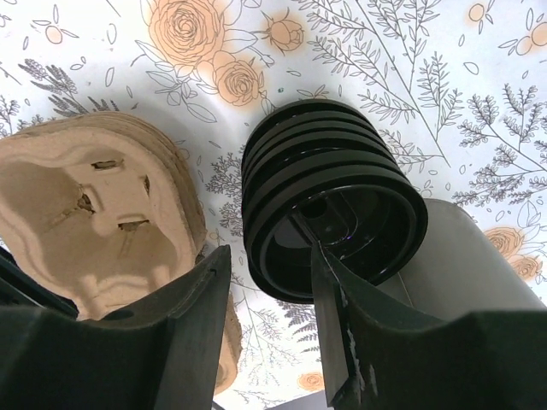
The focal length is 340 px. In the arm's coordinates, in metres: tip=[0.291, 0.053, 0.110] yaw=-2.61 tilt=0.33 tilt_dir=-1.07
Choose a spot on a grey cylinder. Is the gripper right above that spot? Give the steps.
Grey cylinder: pixel (466, 266)
Where the gripper would land: (270, 251)
Error right in the image ≈ 0.114 m
Error up in the image ≈ -0.037 m
Image right, in the arm's axes = (cos(yaw), sin(yaw)) = (cos(-2.61), sin(-2.61)) = (-0.862, -0.507)
Image up, in the arm's axes = (-sin(yaw), cos(yaw)) = (0.507, -0.862)
Move = error right × image right + error up × image up = 0.114 × (-0.862, -0.507) + (-0.037) × (0.507, -0.862) = (-0.117, -0.026) m
Goal = tip + move = (0.291, 0.053) + (-0.117, -0.026) = (0.174, 0.027) m
Distance to move = √((-0.117)² + (-0.026)²) = 0.120 m
Lined up (within 0.02 m)? 0.120 ≥ 0.02, so no
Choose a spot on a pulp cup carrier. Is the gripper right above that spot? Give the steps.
Pulp cup carrier: pixel (94, 205)
Where the gripper would land: (270, 251)
Error right in the image ≈ -0.115 m
Error up in the image ≈ -0.017 m (as if seen from straight overhead; perspective puts the point's pixel above the landing spot)
Image right, in the arm's axes = (cos(yaw), sin(yaw)) = (cos(-2.61), sin(-2.61)) = (-0.862, -0.507)
Image up, in the arm's axes = (-sin(yaw), cos(yaw)) = (0.507, -0.862)
Move = error right × image right + error up × image up = -0.115 × (-0.862, -0.507) + (-0.017) × (0.507, -0.862) = (0.091, 0.073) m
Goal = tip + move = (0.291, 0.053) + (0.091, 0.073) = (0.382, 0.126) m
Distance to move = √(0.091² + 0.073²) = 0.117 m
Lined up (within 0.02 m)? 0.117 ≥ 0.02, so no
